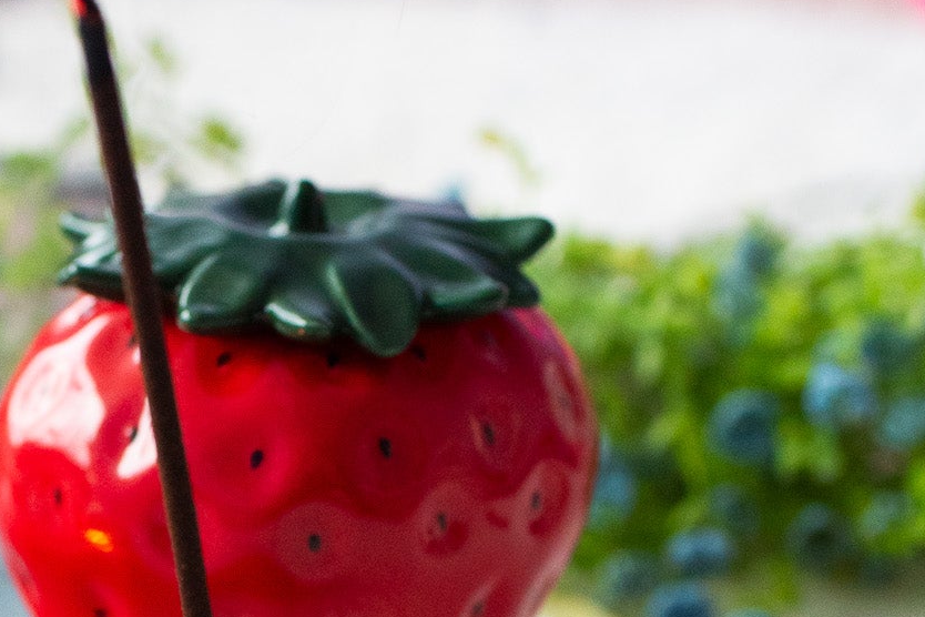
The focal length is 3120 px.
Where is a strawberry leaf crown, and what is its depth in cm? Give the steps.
Pixel: (317, 262)
Edges: (72, 258), (540, 249)
Span in the image = √((540 − 72)² + (258 − 249)²) = 468 px
True span ≈ 7.2 cm
Depth = focal length × true span ÷ span in the image = 3120 × 7.2 ÷ 468 = 48.0 cm
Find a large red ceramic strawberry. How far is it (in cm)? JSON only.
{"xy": [302, 515], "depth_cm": 47.2}
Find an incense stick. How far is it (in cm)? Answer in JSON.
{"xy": [159, 387], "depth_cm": 41.8}
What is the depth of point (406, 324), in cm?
46.8
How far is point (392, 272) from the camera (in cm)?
47.3
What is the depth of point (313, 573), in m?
0.475
